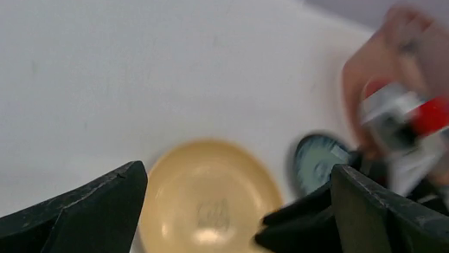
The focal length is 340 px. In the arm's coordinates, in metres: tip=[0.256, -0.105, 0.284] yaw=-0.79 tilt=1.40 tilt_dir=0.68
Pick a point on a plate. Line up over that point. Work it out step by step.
Plate: at (209, 194)
Where the gripper would land: (118, 252)
Gap right in the picture ≈ 0.099 m
Gap up in the picture ≈ 0.078 m
Picture right, in the arm's axes = (cos(yaw), sin(yaw)) = (cos(-0.79), sin(-0.79)) = (0.704, -0.710)
Picture up, in the arm's axes = (-sin(yaw), cos(yaw)) = (0.710, 0.704)
Move = gap right * picture right + gap up * picture up = 0.099 * (0.704, -0.710) + 0.078 * (0.710, 0.704) = (0.125, -0.015) m
Target = tip + move = (0.256, -0.105) + (0.125, -0.015) = (0.381, -0.120) m
Distance to move = sqrt(0.125^2 + (-0.015)^2) = 0.126 m
Lined up already (within 0.02 m)? 0.126 >= 0.02, so no
